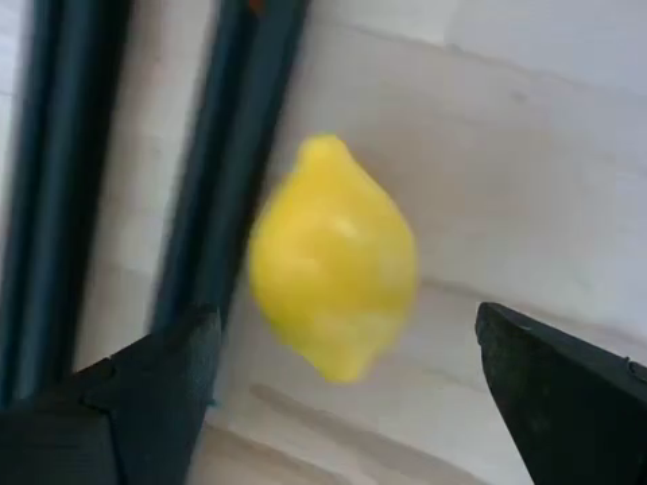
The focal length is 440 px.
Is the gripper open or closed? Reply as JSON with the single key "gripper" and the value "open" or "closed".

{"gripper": "open"}

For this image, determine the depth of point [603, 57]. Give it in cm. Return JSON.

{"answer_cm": 11.8}

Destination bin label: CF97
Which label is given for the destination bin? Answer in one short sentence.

The destination bin label is CF97.

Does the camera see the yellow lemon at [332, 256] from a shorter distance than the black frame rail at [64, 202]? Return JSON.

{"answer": true}

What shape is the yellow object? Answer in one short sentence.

It is a rounded oval with a pointed tip at each end.

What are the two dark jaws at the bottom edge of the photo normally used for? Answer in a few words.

Grasping and holding objects

